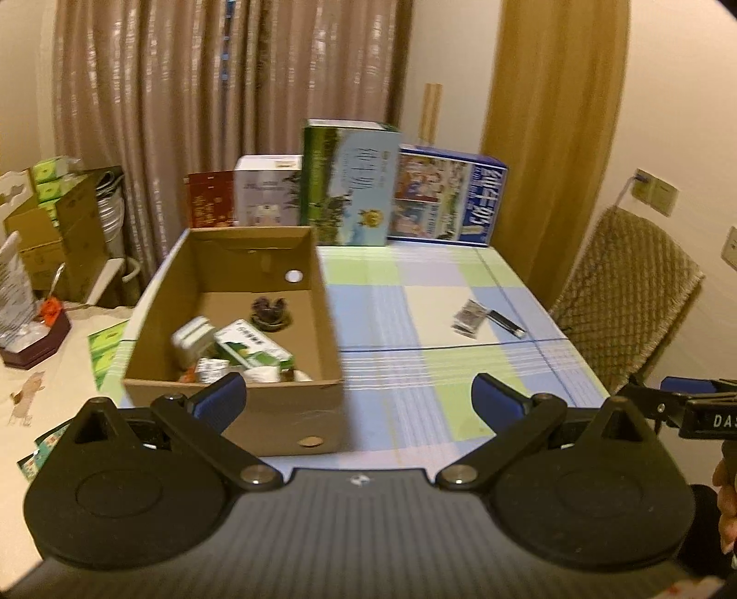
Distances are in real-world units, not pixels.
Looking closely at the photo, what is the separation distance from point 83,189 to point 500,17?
1.507 m

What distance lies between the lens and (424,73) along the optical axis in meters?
1.158

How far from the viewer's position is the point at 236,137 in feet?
4.607

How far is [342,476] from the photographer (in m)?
0.060

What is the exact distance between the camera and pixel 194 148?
4.645 feet

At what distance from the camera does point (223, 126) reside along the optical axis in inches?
54.04

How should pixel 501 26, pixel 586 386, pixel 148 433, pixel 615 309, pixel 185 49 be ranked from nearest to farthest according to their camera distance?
1. pixel 148 433
2. pixel 586 386
3. pixel 501 26
4. pixel 615 309
5. pixel 185 49

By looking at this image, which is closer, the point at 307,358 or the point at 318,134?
the point at 307,358

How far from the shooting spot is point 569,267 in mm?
1111

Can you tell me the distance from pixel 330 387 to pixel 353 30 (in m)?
1.617

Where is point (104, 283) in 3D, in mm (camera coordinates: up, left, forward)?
(34, 1036, 1115)

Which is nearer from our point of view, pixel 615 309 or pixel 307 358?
pixel 307 358

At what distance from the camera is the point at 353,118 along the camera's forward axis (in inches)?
59.80

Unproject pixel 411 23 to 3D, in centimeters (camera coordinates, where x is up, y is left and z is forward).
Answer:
(123.7, -23.5, 121.4)

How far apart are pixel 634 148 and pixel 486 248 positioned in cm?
64.2

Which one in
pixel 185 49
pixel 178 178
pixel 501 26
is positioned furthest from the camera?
pixel 178 178

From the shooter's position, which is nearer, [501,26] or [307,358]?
[307,358]

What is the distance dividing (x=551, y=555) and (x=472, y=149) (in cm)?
98.9

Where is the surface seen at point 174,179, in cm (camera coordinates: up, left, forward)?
(56.7, 93.6, 148.8)

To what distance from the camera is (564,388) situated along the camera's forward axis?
0.478m

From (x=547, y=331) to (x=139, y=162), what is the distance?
70.01 inches

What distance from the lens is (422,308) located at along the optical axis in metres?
0.629

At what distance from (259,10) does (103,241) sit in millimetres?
1233
